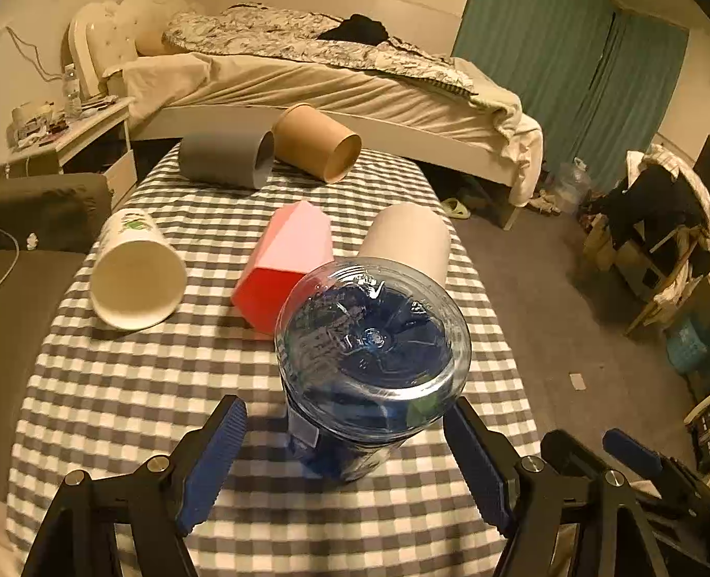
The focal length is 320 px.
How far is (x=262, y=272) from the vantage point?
17.8cm

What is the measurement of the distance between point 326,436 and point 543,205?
7.640ft

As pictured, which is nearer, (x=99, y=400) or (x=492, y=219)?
(x=99, y=400)

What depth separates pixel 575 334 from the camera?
110.5 cm

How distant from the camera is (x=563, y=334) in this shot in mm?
1081

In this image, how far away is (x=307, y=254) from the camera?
0.641ft

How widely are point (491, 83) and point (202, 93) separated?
1551 mm

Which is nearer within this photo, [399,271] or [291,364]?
[291,364]

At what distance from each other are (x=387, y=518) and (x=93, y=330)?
0.242m

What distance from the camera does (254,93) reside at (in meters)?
0.996

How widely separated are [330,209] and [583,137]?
3615 millimetres

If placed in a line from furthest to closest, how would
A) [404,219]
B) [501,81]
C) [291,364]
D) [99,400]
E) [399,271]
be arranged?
1. [501,81]
2. [404,219]
3. [99,400]
4. [399,271]
5. [291,364]

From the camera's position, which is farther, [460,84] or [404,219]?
[460,84]

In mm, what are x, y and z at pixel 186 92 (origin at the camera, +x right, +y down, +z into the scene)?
(-638, -781, 932)

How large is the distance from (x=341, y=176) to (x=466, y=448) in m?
0.374

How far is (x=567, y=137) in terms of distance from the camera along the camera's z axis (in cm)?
251.7

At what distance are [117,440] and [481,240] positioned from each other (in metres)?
1.495

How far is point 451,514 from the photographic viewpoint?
0.151 meters

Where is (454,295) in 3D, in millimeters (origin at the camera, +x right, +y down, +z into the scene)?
(94, 5, 289)

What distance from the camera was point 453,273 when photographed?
31.1 centimetres

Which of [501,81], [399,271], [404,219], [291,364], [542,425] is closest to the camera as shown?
[291,364]

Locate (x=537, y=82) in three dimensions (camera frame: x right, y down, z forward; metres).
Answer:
(1.741, -2.015, 2.173)

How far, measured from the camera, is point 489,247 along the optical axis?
1.376 m
